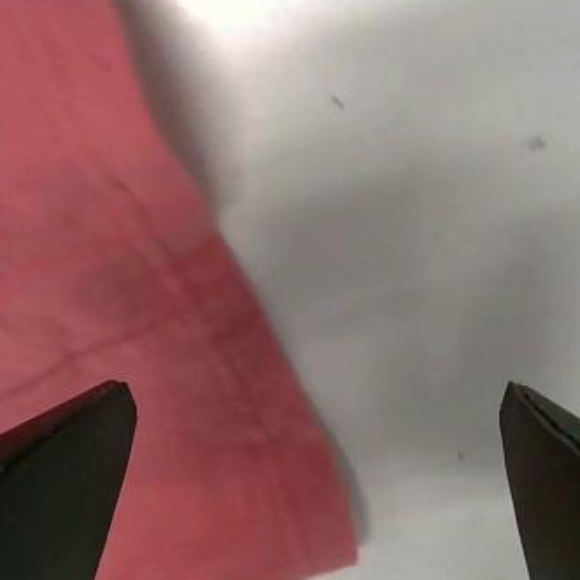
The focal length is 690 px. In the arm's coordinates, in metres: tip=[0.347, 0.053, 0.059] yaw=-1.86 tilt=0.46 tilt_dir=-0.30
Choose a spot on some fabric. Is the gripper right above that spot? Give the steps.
Fabric: at (4, 246)
Going straight down, the gripper lands at: (323, 310)
Gap right in the picture ≈ -0.085 m
Gap up in the picture ≈ 0.020 m
Picture right, in the arm's axes = (cos(yaw), sin(yaw)) = (cos(-1.86), sin(-1.86)) = (-0.285, -0.958)
Picture up, in the arm's axes = (-sin(yaw), cos(yaw)) = (0.958, -0.285)
Move = gap right × picture right + gap up × picture up = -0.085 × (-0.285, -0.958) + 0.020 × (0.958, -0.285) = (0.043, 0.076) m
Target = tip + move = (0.347, 0.053) + (0.043, 0.076) = (0.390, 0.129) m
Length of the move = √(0.043² + 0.076²) = 0.087 m
Lined up (within 0.02 m)? 0.087 ≥ 0.02, so no
